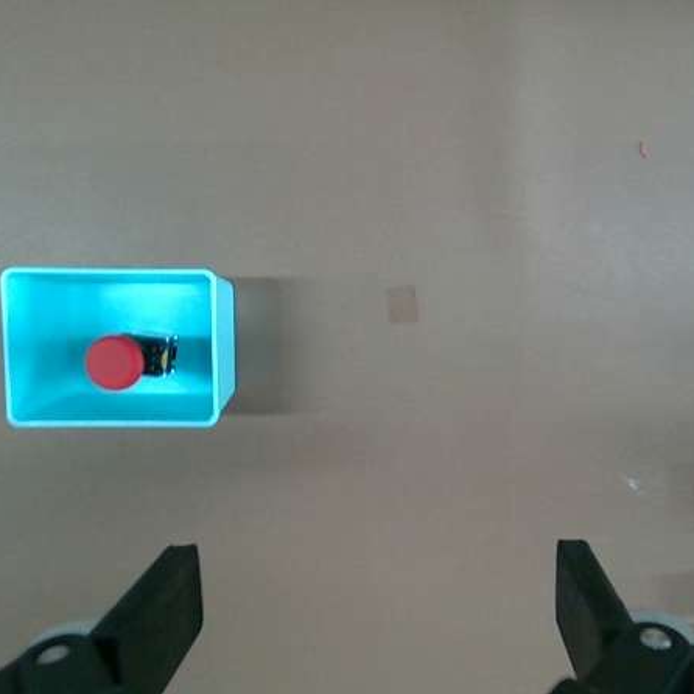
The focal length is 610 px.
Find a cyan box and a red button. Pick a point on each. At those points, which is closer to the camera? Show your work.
Cyan box: at (58, 310), depth ~ 45.9 cm
Red button: at (112, 361), depth ~ 40.0 cm
Depths: 40.0 < 45.9
Closer to the camera: red button
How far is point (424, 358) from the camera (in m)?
0.491
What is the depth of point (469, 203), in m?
0.482
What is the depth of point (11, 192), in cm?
46.6
